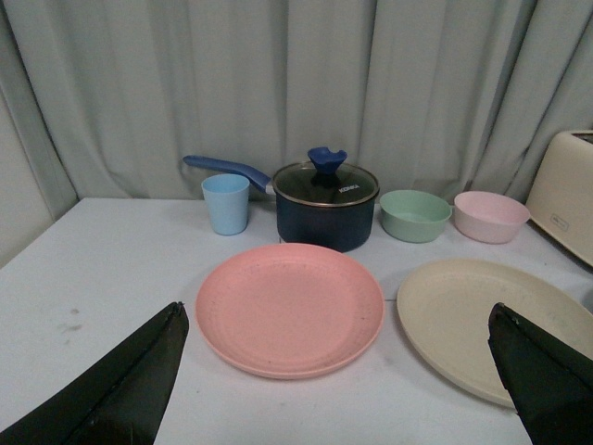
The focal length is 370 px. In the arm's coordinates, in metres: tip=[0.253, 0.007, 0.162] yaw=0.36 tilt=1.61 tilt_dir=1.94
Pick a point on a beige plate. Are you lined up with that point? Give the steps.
Beige plate: at (454, 320)
Spot straight below the gripper: below the image
Offset right in the image ≈ 0.189 m
Offset up in the image ≈ 0.262 m
Image right, in the arm's axes = (cos(yaw), sin(yaw)) = (cos(0.36), sin(0.36)) = (0.936, 0.352)
Image up, in the arm's axes = (-sin(yaw), cos(yaw)) = (-0.352, 0.936)
Move = offset right × image right + offset up × image up = 0.189 × (0.936, 0.352) + 0.262 × (-0.352, 0.936) = (0.085, 0.312) m
Goal = tip + move = (0.253, 0.007) + (0.085, 0.312) = (0.338, 0.319) m
Distance to move = √(0.085² + 0.312²) = 0.323 m
Lined up (within 0.02 m)? 0.323 ≥ 0.02, so no
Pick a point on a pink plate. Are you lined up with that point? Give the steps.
Pink plate: at (289, 309)
Spot straight below the gripper: below the image
Offset right in the image ≈ -0.009 m
Offset up in the image ≈ 0.288 m
Image right, in the arm's axes = (cos(yaw), sin(yaw)) = (cos(0.36), sin(0.36)) = (0.936, 0.352)
Image up, in the arm's axes = (-sin(yaw), cos(yaw)) = (-0.352, 0.936)
Move = offset right × image right + offset up × image up = -0.009 × (0.936, 0.352) + 0.288 × (-0.352, 0.936) = (-0.110, 0.266) m
Goal = tip + move = (0.253, 0.007) + (-0.110, 0.266) = (0.143, 0.273) m
Distance to move = √((-0.110)² + 0.266²) = 0.288 m
Lined up (within 0.02 m)? 0.288 ≥ 0.02, so no
